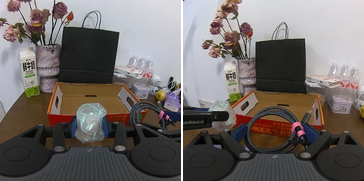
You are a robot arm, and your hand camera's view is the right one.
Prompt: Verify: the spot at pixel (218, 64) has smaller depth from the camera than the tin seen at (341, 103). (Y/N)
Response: N

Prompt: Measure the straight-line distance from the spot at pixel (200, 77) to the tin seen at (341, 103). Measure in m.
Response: 1.226 meters

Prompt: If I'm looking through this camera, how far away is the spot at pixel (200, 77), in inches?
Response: 35.8 inches

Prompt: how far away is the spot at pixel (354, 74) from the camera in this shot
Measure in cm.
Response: 41.4 centimeters

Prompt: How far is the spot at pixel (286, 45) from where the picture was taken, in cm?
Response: 42.9 centimeters

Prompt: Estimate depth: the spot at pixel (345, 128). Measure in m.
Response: 0.306 meters

